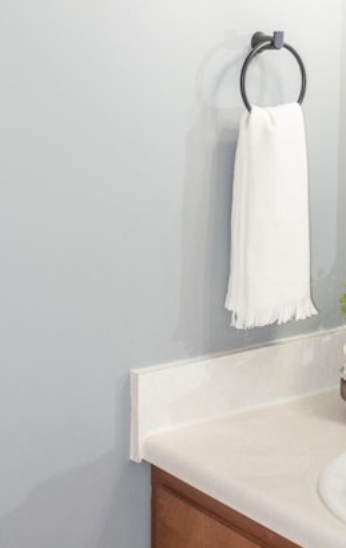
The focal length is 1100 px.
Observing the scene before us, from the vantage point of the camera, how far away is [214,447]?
196 cm

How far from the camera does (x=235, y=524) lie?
1.83 meters

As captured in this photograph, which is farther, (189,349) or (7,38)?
(189,349)

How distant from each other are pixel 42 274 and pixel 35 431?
264mm

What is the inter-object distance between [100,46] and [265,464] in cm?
75

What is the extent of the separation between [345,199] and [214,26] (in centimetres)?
50

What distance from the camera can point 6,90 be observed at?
5.75 ft

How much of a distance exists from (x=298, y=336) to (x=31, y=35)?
2.73 feet

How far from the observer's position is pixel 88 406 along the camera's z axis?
6.40 feet

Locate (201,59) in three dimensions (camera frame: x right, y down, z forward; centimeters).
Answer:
(5, -39, 197)

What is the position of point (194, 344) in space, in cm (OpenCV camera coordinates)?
(4, 13, 207)

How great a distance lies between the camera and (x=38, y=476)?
1.92m

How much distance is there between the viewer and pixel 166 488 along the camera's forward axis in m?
2.01

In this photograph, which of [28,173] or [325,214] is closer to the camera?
[28,173]

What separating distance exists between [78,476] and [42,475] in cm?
7

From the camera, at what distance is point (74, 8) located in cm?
180

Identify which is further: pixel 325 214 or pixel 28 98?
pixel 325 214

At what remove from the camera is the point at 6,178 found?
178cm

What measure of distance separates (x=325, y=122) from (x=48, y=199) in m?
0.65

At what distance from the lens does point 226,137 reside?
203 cm

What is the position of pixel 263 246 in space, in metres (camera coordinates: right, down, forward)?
(0.16, -0.05, 1.99)
